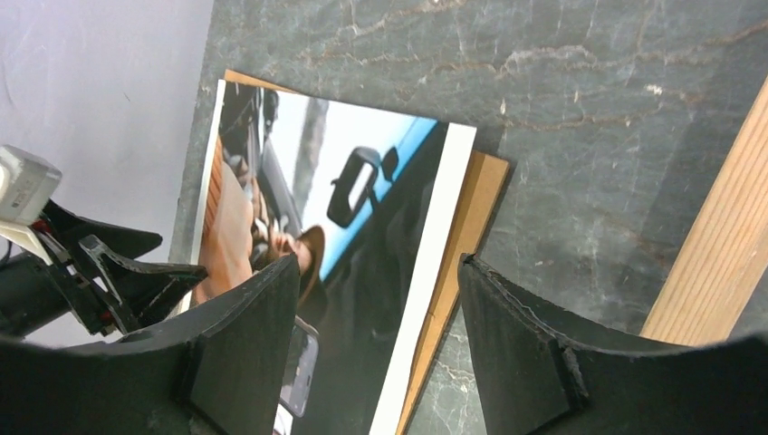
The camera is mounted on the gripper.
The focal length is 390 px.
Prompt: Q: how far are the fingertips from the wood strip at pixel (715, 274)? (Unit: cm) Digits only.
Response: 11.4

